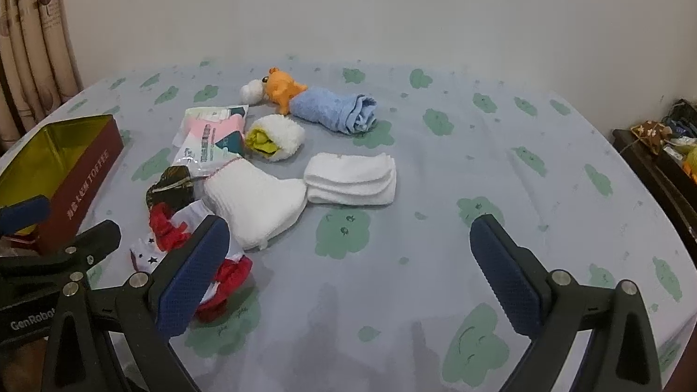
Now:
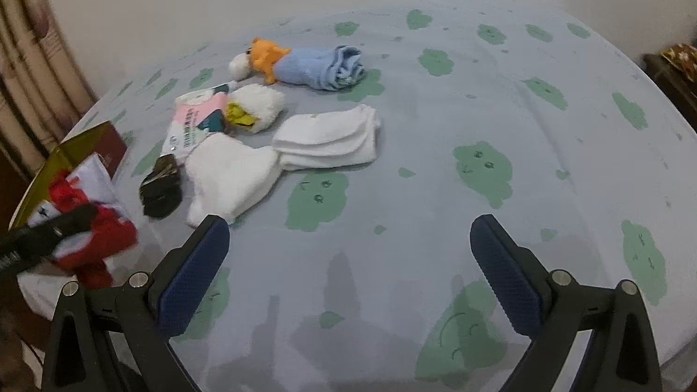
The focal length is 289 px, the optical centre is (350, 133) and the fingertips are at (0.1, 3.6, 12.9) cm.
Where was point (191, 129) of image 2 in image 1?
[209, 145]
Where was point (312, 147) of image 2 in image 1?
[340, 185]
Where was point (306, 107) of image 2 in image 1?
[324, 146]
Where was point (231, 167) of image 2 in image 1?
[263, 193]
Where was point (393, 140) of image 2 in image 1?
[406, 187]
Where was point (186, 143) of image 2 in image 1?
[203, 158]
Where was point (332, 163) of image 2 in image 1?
[357, 201]
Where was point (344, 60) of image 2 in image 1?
[362, 108]
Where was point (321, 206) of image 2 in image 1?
[347, 238]
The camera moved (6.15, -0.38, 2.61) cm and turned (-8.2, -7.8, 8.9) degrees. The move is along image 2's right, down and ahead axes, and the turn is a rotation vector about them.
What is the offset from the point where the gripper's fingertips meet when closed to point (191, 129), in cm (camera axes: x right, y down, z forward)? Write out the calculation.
Same point in image 1: (209, 145)
Lens distortion: too large to triangulate
Depth by eye ≈ 28.2 cm
Right of the camera ≈ -17.3 cm
Down from the camera ≈ -0.5 cm
From the fingertips = (right, down, depth) - fingertips = (-17.3, -0.5, 28.2) - (0.1, 3.6, 12.9) = (-17.4, -4.1, 15.3) cm
Is that point where the fingertips would close? no
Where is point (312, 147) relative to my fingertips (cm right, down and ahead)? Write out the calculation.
Same point in image 1: (340, 185)
Lens distortion: small
With the camera's turn undone = (340, 185) rotated by (8.2, 7.8, -8.9) degrees = (384, 141)
Parallax in x = 384 - 312 = 72 px
Pixels from centre = 384 - 350 = 34 px
Depth = (focal length * move right - pixels from centre * move ahead) / parallax = (289 * 6.15 - 34 * 2.61) / 72 = (1777.35 - 88.74) / 72 = 1688.61 / 72 = 23.5 cm
Right of the camera = (x - centre x) * depth / focal length = (312 - 350) * 23.5 / 289 = -3.1 cm
Down from the camera = (y - centre y) * depth / focal length = (147 - 133) * 23.5 / 289 = 1.1 cm
From the fingertips = (right, down, depth) - fingertips = (-3.1, 1.1, 23.5) - (0.1, 3.6, 12.9) = (-3.2, -2.5, 10.6) cm
Is that point where the fingertips would close? no
